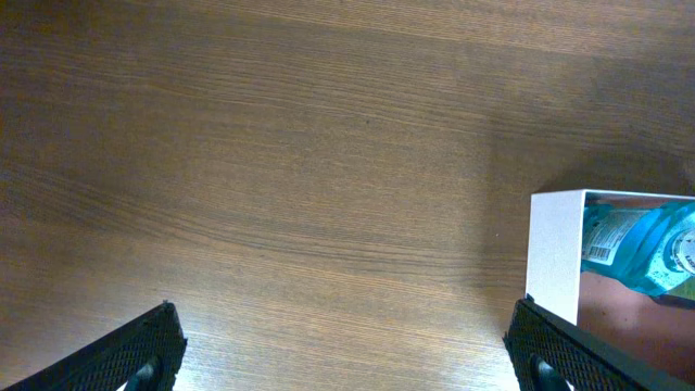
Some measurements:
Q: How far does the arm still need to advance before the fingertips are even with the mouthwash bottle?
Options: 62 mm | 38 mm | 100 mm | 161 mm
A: 161 mm
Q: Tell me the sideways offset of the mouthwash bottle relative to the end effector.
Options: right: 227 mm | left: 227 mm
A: right: 227 mm
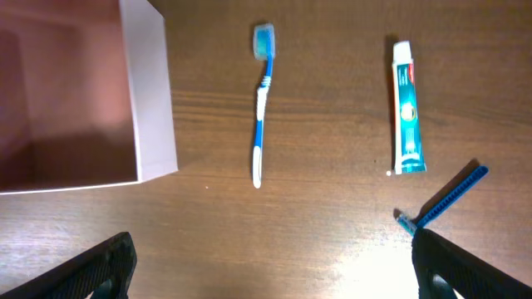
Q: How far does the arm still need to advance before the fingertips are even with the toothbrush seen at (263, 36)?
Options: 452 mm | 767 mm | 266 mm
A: 266 mm
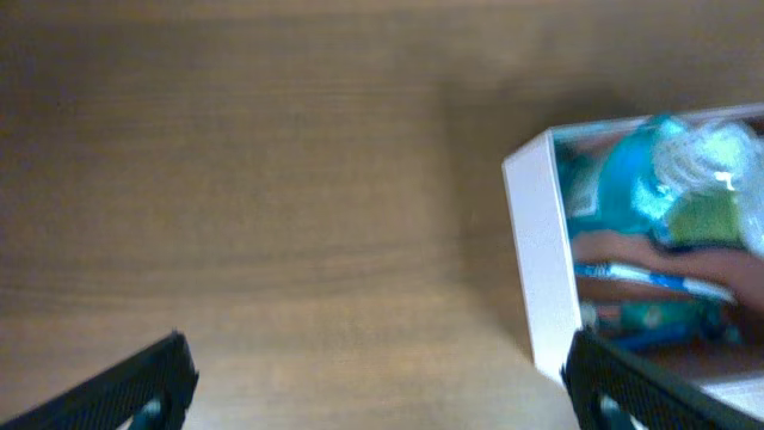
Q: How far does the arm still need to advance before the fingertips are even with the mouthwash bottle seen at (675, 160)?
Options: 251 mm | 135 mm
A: 135 mm
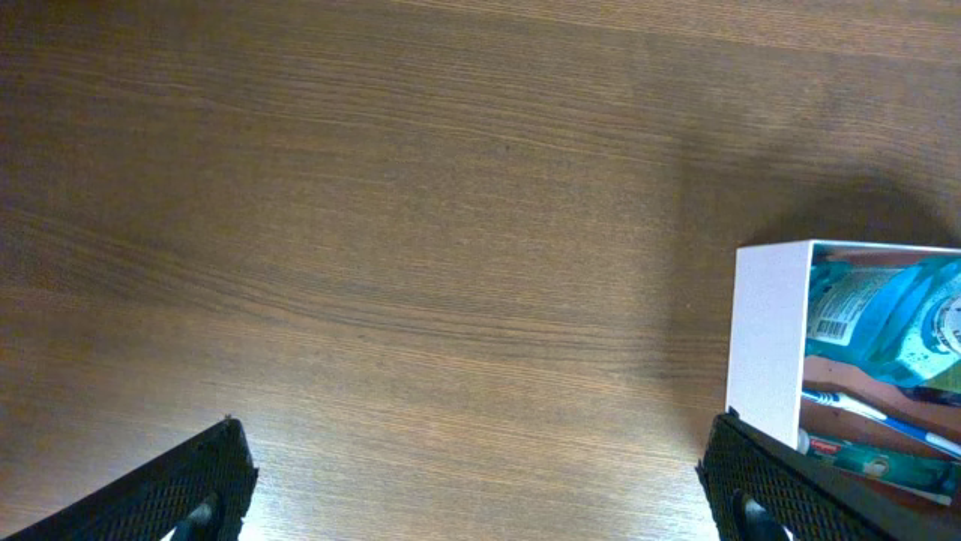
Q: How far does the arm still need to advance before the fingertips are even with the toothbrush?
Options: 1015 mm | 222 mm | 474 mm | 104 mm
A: 222 mm
